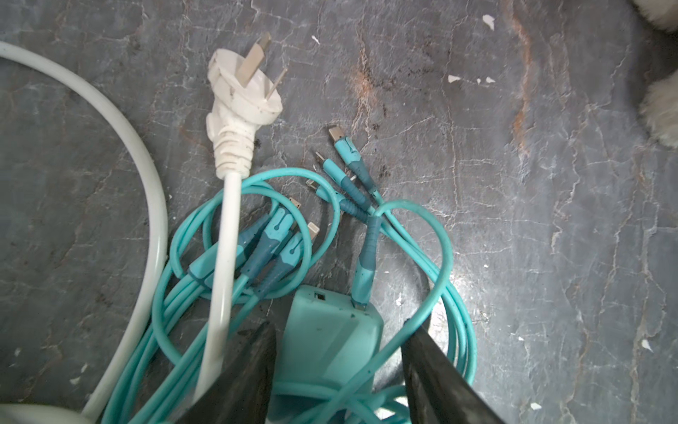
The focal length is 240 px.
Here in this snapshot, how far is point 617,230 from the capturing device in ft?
0.48

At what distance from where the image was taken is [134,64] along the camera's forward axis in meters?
0.12

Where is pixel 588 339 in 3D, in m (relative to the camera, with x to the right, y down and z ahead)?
(0.143, 0.074, 0.136)

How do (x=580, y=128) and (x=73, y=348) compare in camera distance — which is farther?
(x=580, y=128)

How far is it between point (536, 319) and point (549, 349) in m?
0.02

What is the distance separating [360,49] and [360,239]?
0.10 meters

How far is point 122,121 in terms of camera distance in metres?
0.12

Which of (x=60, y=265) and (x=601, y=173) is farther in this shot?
(x=601, y=173)

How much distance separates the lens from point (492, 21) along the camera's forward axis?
0.502 ft

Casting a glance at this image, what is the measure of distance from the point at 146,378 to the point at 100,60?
0.15 m

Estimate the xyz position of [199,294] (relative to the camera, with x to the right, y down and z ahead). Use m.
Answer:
(-0.066, 0.041, 0.112)

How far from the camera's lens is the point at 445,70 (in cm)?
14.5

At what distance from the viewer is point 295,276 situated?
0.11 metres

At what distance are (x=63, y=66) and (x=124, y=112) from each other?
34mm

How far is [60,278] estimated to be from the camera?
111 mm

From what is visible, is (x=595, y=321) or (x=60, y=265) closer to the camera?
(x=60, y=265)

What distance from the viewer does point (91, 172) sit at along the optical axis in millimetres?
117
